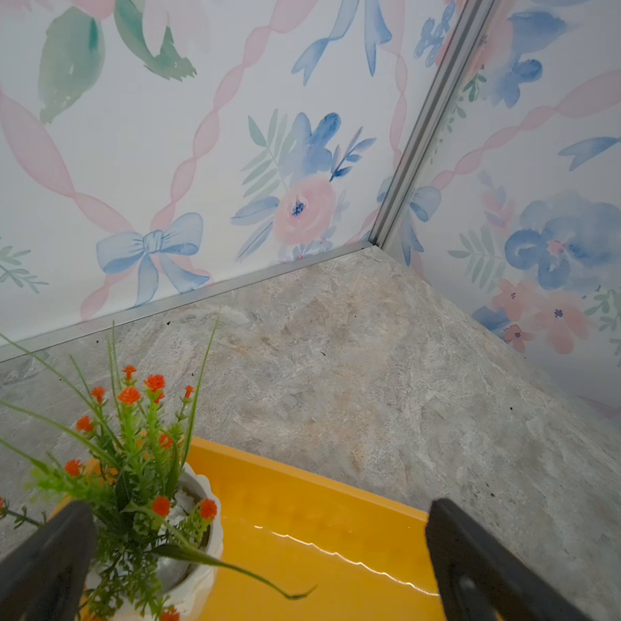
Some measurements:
Going by the picture, should the potted gypsophila at (153,503) be shifted right or left to make it less off-centre?
right
Want the white pot at (188,596) farther from the image centre? Push it from which side, right or left?
right
